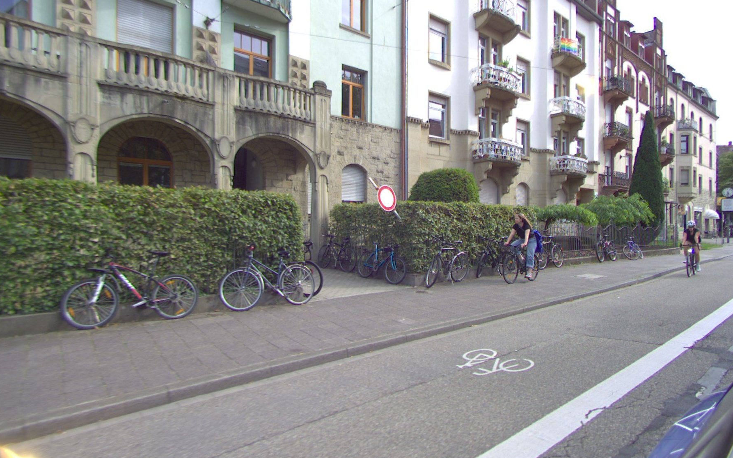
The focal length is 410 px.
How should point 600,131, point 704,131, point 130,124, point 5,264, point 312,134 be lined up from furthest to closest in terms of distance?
point 704,131 > point 600,131 > point 312,134 > point 130,124 > point 5,264

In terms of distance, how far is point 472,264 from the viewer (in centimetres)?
1093

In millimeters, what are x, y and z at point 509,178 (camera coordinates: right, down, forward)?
(7475, -2573, 21472)

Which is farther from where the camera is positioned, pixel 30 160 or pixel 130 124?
pixel 130 124

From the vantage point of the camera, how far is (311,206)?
41.1 ft

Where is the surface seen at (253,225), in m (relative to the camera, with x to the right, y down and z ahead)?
(-1.93, -0.07, 6.91)

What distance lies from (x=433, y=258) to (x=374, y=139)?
310 inches

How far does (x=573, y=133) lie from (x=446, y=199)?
1890 cm

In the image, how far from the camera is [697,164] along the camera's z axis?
4225 centimetres

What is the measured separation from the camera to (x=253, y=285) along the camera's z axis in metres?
7.06

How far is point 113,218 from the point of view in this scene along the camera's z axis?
571 cm

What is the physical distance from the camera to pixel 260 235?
22.9 ft

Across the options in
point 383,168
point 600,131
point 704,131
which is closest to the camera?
point 383,168

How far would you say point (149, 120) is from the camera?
1080cm

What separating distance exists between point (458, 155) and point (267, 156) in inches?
410

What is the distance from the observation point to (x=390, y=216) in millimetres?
10172

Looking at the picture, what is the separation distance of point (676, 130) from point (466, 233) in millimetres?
41774

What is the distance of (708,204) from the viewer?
4941cm

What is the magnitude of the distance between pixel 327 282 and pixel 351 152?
7567 mm

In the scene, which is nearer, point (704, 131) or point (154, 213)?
point (154, 213)

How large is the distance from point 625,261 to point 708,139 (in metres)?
47.6

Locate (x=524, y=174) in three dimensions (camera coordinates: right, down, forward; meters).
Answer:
(9.15, -3.07, 23.73)

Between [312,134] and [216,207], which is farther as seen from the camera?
[312,134]
